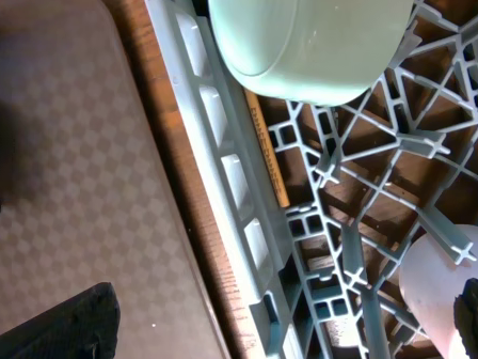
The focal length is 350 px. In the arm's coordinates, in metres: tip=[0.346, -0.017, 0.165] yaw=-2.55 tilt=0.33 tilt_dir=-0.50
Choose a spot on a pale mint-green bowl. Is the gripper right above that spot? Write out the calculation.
Pale mint-green bowl: pixel (306, 42)
Spot straight below the gripper: (317, 204)
Offset right in the picture ~ 0.000 m
Offset up in the picture ~ 0.087 m
Picture right, in the arm's axes = (cos(yaw), sin(yaw)) = (cos(-2.55), sin(-2.55)) = (-0.830, -0.558)
Picture up, in the arm's axes = (-sin(yaw), cos(yaw)) = (0.558, -0.830)
Move = offset right * picture right + offset up * picture up = 0.000 * (-0.830, -0.558) + 0.087 * (0.558, -0.830) = (0.049, -0.072) m
Target = tip + move = (0.346, -0.017) + (0.049, -0.072) = (0.395, -0.089) m
Distance to move = sqrt(0.049**2 + (-0.072)**2) = 0.087 m
Lined up (within 0.02 m)? 0.087 >= 0.02, so no
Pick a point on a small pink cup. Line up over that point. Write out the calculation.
Small pink cup: pixel (437, 280)
Spot straight below the gripper: (317, 204)
Offset right in the picture ~ 0.070 m
Offset up in the picture ~ -0.030 m
Picture right, in the arm's axes = (cos(yaw), sin(yaw)) = (cos(-2.55), sin(-2.55)) = (-0.830, -0.558)
Picture up, in the arm's axes = (-sin(yaw), cos(yaw)) = (0.558, -0.830)
Move = offset right * picture right + offset up * picture up = 0.070 * (-0.830, -0.558) + (-0.030) * (0.558, -0.830) = (-0.075, -0.014) m
Target = tip + move = (0.346, -0.017) + (-0.075, -0.014) = (0.271, -0.031) m
Distance to move = sqrt((-0.075)**2 + (-0.014)**2) = 0.076 m
Lined up before moving (within 0.02 m)? 0.076 >= 0.02, so no
